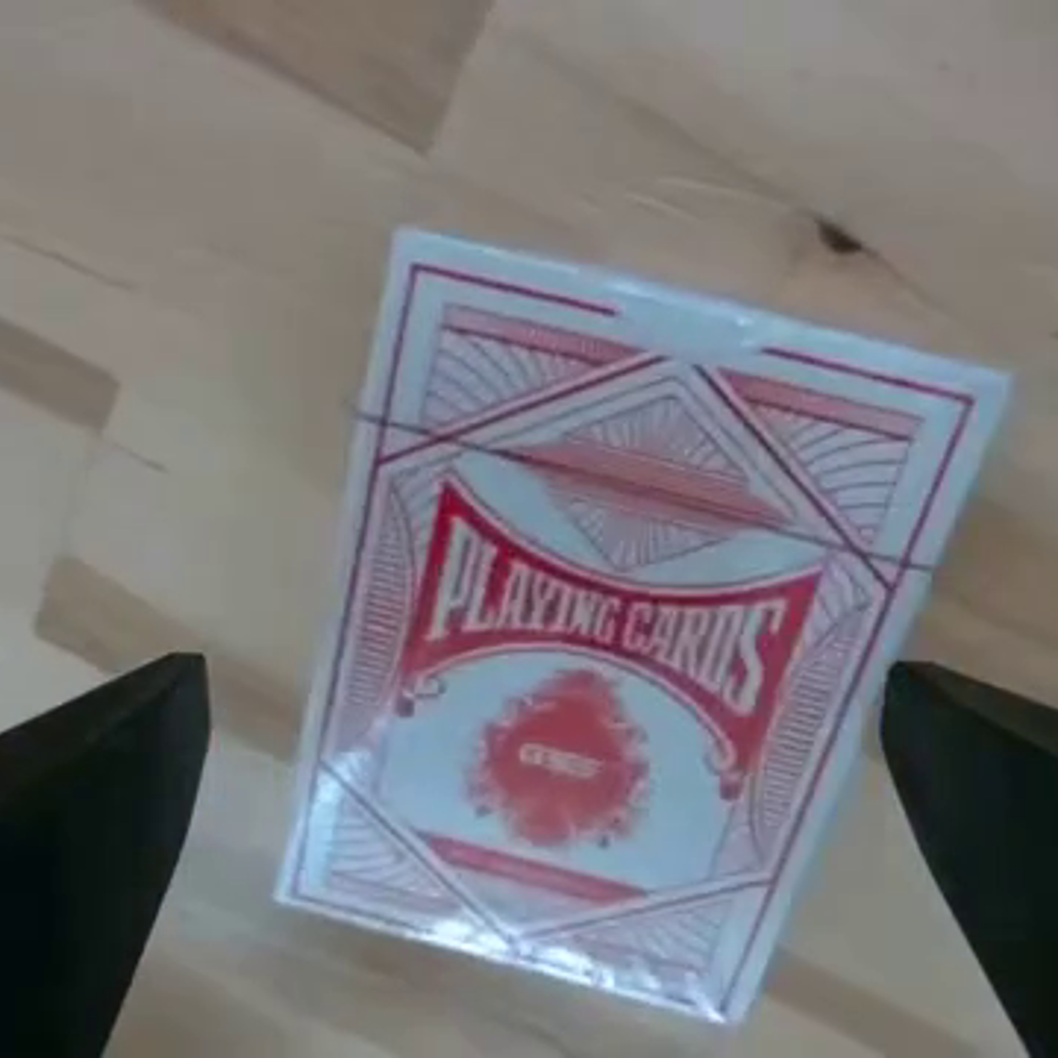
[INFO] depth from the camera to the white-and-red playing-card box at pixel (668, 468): 4 in
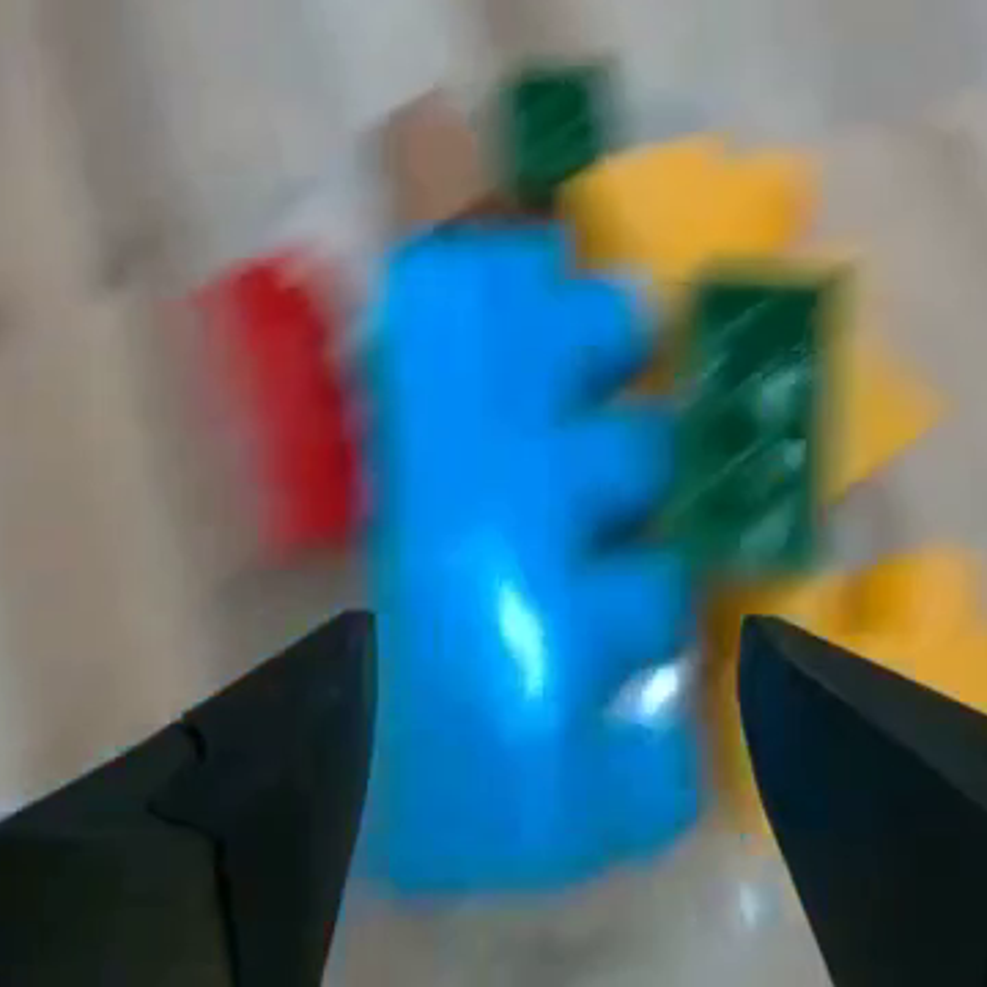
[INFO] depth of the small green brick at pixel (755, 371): 8 in
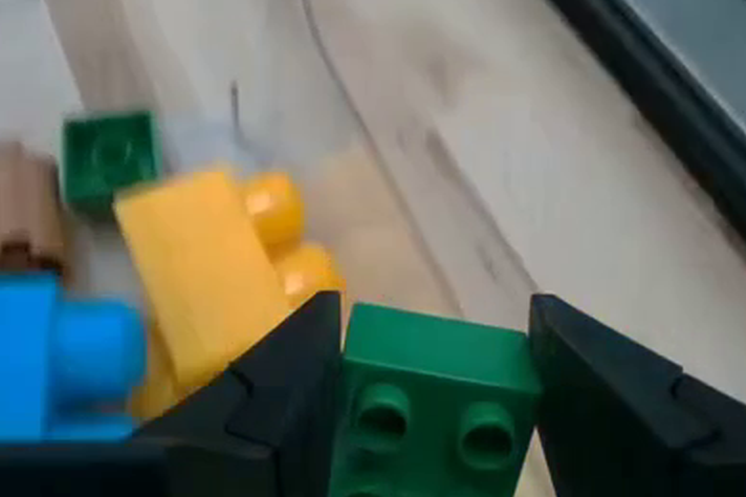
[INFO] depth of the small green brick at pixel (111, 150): 9 in
